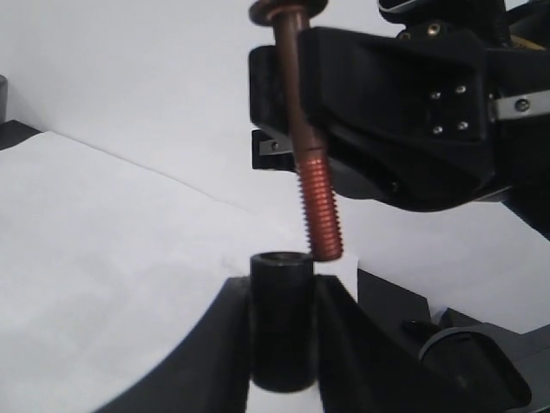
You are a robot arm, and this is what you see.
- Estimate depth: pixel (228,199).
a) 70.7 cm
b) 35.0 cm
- a
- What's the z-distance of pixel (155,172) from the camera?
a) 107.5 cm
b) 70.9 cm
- b
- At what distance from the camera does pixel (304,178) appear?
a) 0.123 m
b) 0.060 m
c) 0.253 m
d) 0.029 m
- a
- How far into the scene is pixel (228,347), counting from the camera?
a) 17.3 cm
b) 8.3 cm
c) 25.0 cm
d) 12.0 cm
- b
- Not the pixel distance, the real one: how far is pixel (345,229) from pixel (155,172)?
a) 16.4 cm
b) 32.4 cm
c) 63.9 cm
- b
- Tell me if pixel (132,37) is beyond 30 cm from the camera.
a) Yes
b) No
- a
